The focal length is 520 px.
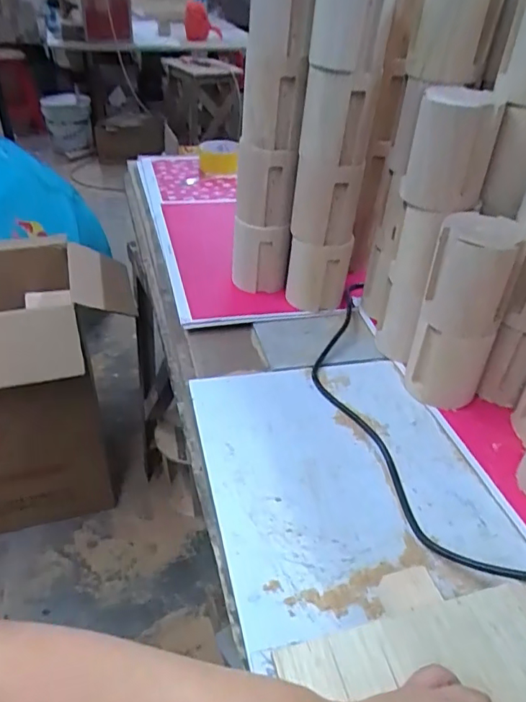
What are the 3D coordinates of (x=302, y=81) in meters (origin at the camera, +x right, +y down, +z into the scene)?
(0.048, -0.322, 0.626)

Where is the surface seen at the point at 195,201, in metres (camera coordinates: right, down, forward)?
(-0.140, -0.310, 1.084)

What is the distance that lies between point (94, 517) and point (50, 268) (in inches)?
22.88

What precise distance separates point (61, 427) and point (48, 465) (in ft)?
0.379

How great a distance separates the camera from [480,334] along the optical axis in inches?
20.99

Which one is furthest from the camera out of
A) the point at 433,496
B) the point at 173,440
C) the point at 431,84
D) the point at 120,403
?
the point at 120,403

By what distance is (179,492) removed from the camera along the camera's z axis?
1.265m

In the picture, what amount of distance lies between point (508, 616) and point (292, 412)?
273mm

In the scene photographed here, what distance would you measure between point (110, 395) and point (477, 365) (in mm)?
1237

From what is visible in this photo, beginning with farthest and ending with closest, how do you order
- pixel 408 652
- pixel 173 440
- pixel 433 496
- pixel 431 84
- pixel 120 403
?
1. pixel 120 403
2. pixel 173 440
3. pixel 431 84
4. pixel 433 496
5. pixel 408 652

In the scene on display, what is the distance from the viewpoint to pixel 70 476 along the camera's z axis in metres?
1.105

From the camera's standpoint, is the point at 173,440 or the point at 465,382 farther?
the point at 173,440

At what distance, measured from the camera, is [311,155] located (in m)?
0.662

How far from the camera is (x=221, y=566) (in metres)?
0.458

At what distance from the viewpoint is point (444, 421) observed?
1.890ft

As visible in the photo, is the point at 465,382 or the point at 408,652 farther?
the point at 465,382

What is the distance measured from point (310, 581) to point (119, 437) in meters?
1.169

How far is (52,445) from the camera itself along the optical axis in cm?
103.8

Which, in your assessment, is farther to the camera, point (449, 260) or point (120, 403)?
point (120, 403)

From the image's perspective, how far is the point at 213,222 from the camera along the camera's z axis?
1126 millimetres

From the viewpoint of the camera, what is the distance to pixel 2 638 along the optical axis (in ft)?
0.810

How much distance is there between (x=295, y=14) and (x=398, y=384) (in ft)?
1.439

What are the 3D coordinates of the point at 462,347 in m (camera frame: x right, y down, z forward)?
(0.208, -0.003, 0.543)
